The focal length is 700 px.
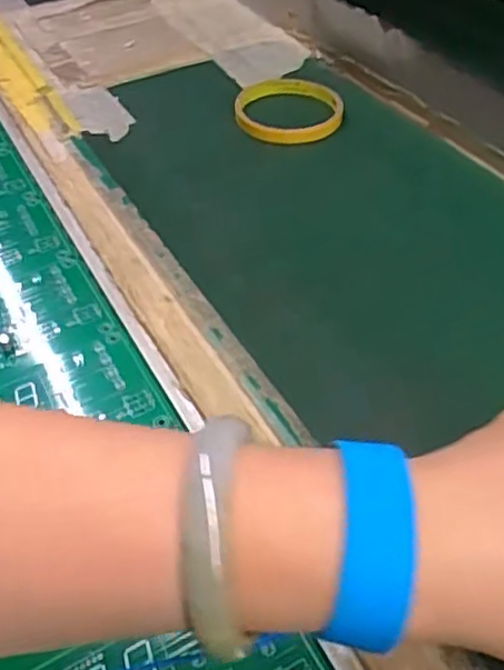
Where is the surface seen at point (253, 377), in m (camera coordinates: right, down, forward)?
(0.000, 0.021, 0.364)

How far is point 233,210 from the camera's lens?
1.547 feet

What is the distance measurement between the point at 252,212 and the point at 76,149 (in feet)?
0.500

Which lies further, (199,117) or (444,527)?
(199,117)

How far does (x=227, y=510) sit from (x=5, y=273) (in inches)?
11.81

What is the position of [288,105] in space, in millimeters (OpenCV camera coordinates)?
(29, -185, 556)

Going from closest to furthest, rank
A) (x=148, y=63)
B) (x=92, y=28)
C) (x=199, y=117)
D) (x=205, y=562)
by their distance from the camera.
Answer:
(x=205, y=562), (x=199, y=117), (x=148, y=63), (x=92, y=28)

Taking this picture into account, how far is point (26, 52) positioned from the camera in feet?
2.160

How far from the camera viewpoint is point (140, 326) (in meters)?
0.388

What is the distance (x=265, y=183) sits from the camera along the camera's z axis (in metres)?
0.495

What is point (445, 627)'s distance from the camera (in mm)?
196

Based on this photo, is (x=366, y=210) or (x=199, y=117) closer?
(x=366, y=210)

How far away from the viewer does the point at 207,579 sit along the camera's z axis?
185 mm

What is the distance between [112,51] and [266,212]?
0.291 m

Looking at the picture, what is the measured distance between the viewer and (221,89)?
58.3 cm

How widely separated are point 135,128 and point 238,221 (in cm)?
14.6

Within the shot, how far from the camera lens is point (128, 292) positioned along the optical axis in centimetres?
41.3

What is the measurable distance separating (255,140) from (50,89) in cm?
19.3

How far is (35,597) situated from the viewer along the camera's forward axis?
189 mm

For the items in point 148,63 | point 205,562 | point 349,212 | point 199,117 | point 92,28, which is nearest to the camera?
point 205,562

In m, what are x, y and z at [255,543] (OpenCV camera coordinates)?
(0.001, 0.055, 0.189)

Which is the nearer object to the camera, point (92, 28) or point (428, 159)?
point (428, 159)

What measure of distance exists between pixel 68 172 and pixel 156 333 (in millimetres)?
182
